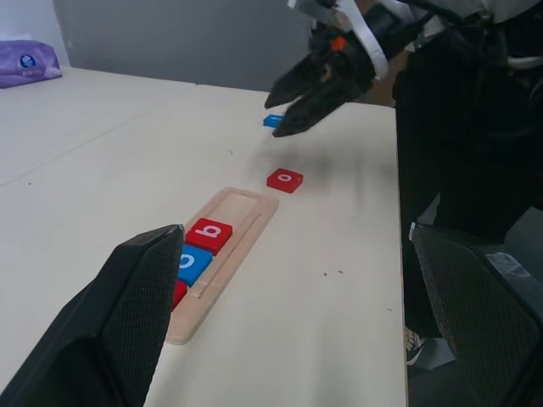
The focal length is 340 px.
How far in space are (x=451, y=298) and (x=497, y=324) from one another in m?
0.02

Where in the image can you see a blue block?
(272, 121)

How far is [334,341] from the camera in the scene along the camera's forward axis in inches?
8.02

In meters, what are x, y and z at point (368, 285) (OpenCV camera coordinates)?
(0.070, 0.058, 0.244)

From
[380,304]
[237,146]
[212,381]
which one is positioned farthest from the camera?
[237,146]

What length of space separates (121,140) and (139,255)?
0.40 metres

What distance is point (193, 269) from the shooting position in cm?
23.3

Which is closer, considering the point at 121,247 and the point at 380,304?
the point at 121,247

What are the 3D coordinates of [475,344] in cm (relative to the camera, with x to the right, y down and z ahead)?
(4.5, 3.1, 7.3)

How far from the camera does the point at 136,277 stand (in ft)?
0.23

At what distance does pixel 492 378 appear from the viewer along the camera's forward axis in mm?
67

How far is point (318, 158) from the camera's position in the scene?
40.9cm

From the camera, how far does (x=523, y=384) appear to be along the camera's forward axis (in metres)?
0.06

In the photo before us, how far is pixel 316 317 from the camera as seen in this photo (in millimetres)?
218

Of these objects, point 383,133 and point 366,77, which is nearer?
point 366,77

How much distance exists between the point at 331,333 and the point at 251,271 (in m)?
0.07

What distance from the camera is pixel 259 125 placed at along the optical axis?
490 mm
